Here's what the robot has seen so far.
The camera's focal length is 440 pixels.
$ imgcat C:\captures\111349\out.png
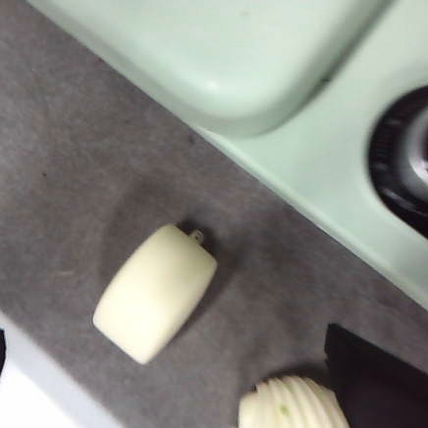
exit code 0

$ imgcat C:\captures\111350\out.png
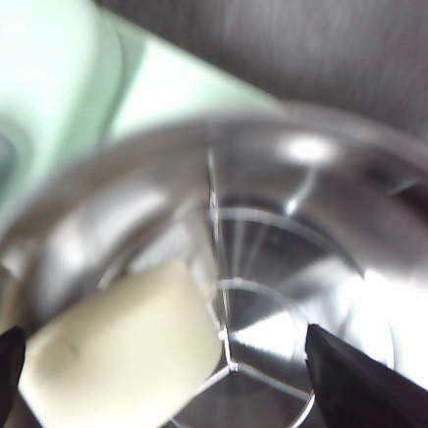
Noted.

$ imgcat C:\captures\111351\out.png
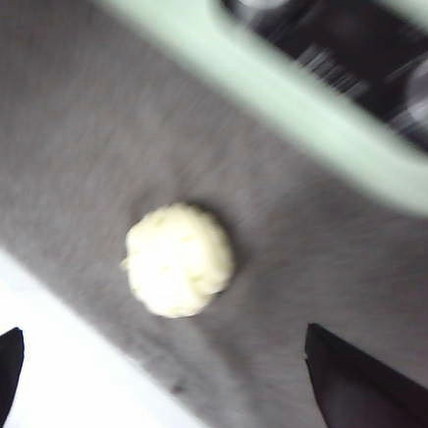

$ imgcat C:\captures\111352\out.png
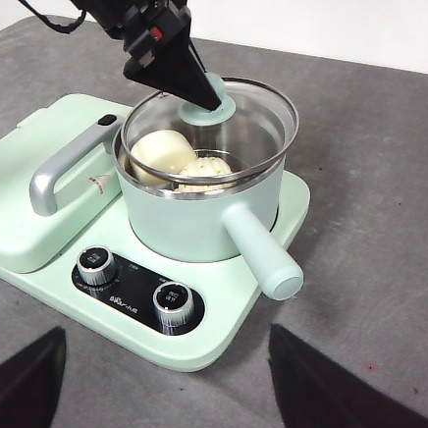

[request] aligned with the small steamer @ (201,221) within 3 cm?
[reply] no
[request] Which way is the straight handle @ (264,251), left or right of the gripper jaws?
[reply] right
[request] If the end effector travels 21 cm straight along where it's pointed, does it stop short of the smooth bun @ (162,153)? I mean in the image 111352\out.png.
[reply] yes
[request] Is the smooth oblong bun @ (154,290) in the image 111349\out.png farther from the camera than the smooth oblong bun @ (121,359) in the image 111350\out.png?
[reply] yes
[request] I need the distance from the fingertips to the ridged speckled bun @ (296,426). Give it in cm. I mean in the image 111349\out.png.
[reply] 10.1 cm
